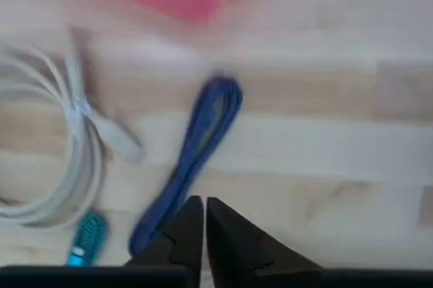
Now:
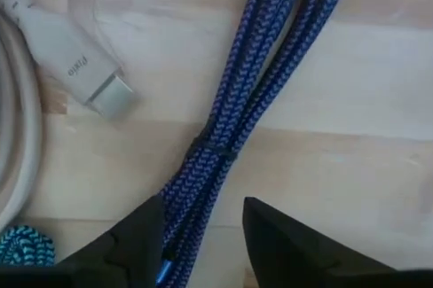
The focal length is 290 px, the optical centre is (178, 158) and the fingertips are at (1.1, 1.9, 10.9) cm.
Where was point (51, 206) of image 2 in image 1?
[106, 204]
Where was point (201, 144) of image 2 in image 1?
[173, 177]
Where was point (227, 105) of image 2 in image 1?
[184, 159]
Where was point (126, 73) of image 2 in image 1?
[139, 142]
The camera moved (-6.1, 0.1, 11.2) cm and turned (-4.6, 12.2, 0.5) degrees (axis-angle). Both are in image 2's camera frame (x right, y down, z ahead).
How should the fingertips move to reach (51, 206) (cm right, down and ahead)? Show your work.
Same point in image 1: (106, 204)
Lens distortion: small
Corrected for the turn = (106, 204) rotated by (4.6, -12.2, -0.5) degrees = (37, 184)
Parallax in y = 184 − 206 = -22 px
Pixels from centre = 184 − 158 = 26 px
Depth = (focal length × move down − pixels from centre × move ahead) ÷ parallax = (290 × 0.1 − 26 × 11.2) ÷ (-22) = (29 − 291.2) ÷ (-22) = -262.2 ÷ (-22) = 11.9 cm
Right of the camera = (x − centre x) × depth ÷ focal length = (51 − 178) × 11.9 ÷ 290 = -5.2 cm
Down from the camera = (y − centre y) × depth ÷ focal length = (206 − 158) × 11.9 ÷ 290 = 2.0 cm
From the fingertips = (right, down, depth) − fingertips = (-5.2, 2.0, 11.9) − (1.1, 1.9, 10.9) = (-6.3, 0.1, 1.0) cm
Between the fingers? no
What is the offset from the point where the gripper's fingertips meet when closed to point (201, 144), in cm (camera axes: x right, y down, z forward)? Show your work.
Same point in image 1: (173, 177)
Lens distortion: small
Corrected for the turn = (173, 177) rotated by (4.6, -12.2, -0.5) degrees = (110, 154)
Parallax in x = 110 − 201 = -91 px
Pixels from centre = 110 − 178 = -68 px
Depth = (focal length × move right − pixels from centre × move ahead) ÷ parallax = (290 × (-6.1) − (-68) × 11.2) ÷ (-91) = (-1769 − (-761.6)) ÷ (-91) = -1007.4 ÷ (-91) = 11.1 cm
Right of the camera = (x − centre x) × depth ÷ focal length = (201 − 178) × 11.1 ÷ 290 = 0.9 cm
Down from the camera = (y − centre y) × depth ÷ focal length = (144 − 158) × 11.1 ÷ 290 = -0.5 cm
From the fingertips = (right, down, depth) − fingertips = (0.9, -0.5, 11.1) − (1.1, 1.9, 10.9) = (-0.2, -2.4, 0.2) cm
Between the fingers? no
